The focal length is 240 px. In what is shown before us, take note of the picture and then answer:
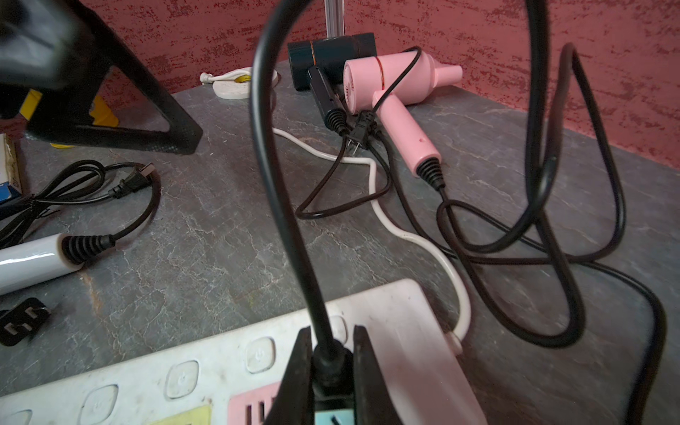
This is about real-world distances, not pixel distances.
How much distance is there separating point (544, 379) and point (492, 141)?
0.24m

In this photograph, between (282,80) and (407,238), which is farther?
(282,80)

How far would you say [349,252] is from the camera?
0.681 ft

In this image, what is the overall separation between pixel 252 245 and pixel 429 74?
0.31m

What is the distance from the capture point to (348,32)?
2.028 feet

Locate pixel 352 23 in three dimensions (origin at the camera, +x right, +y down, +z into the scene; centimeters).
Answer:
(4.3, -42.6, 59.0)

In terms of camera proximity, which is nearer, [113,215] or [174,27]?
[113,215]

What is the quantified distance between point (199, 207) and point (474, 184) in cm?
29.3

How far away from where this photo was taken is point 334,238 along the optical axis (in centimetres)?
21.8

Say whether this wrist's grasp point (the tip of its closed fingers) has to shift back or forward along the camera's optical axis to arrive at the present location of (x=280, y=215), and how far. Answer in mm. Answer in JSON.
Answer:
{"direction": "back", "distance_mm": 37}

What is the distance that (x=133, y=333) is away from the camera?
0.577ft

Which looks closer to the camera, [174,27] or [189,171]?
[189,171]

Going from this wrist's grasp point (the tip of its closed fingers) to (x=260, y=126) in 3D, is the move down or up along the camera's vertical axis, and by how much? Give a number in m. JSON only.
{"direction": "up", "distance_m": 0.068}

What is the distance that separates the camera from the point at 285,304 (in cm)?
18.2

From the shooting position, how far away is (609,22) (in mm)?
256

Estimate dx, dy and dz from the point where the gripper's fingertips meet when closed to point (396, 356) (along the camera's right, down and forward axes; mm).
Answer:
(32, 24, 33)

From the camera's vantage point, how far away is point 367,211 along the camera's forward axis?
9.32 inches

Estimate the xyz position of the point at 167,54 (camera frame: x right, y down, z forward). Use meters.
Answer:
(-0.340, -0.289, 0.480)

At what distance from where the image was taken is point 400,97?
0.34m

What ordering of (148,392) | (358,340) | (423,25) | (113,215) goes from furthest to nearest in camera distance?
(423,25) → (113,215) → (148,392) → (358,340)

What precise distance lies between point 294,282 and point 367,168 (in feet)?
0.49

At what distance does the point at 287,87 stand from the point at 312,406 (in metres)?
0.47

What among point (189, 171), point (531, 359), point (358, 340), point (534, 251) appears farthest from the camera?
point (189, 171)

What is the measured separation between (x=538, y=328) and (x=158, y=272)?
0.965 feet

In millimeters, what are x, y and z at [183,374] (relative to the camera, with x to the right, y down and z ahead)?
(-83, 85, 130)

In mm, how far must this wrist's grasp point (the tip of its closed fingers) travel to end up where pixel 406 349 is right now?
56

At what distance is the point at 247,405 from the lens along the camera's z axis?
0.390ft
